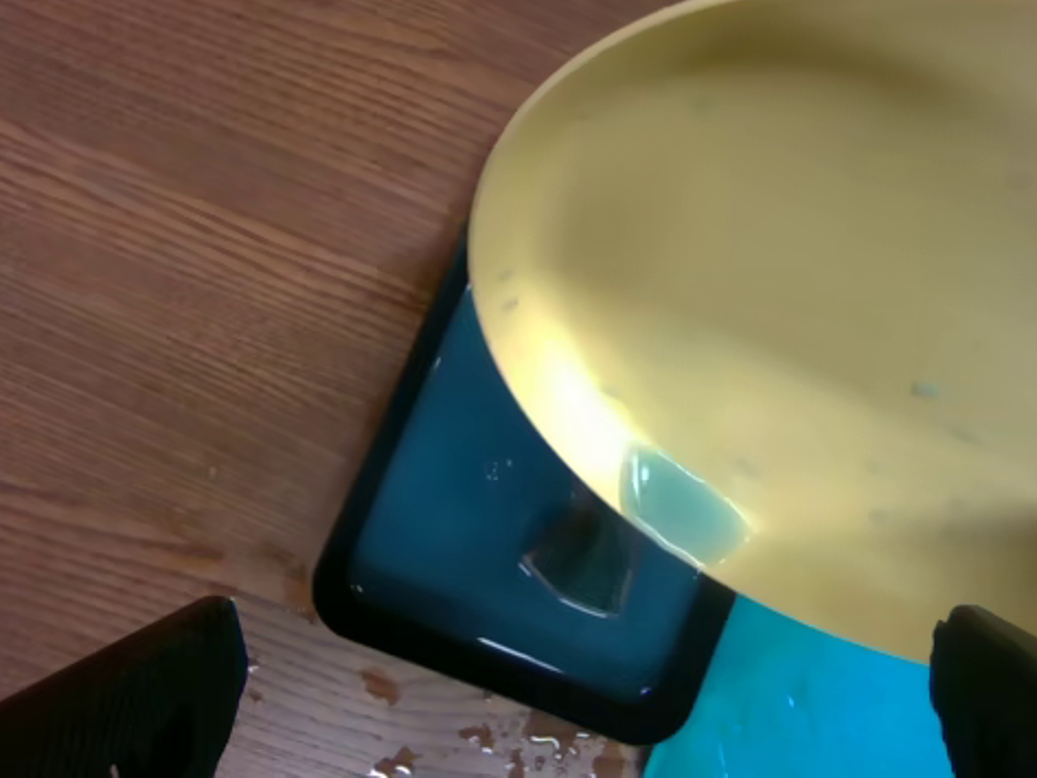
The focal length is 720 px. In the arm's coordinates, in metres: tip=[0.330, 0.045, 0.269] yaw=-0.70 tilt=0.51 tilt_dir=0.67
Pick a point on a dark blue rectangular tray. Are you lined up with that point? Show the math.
Dark blue rectangular tray: pixel (413, 498)
Going straight down, the gripper lands at: (528, 475)
Gap right in the image ≈ -0.057 m
Gap up in the image ≈ -0.013 m
Image right, in the arm's axes = (cos(yaw), sin(yaw)) = (cos(-0.70), sin(-0.70)) = (0.765, -0.644)
Image up, in the arm's axes = (-sin(yaw), cos(yaw)) = (0.644, 0.765)
Move = gap right × image right + gap up × image up = -0.057 × (0.765, -0.644) + (-0.013) × (0.644, 0.765) = (-0.052, 0.027) m
Goal = tip + move = (0.330, 0.045) + (-0.052, 0.027) = (0.278, 0.072) m
Distance to move = √((-0.052)² + 0.027²) = 0.059 m
Lined up (within 0.02 m)? 0.059 ≥ 0.02, so no
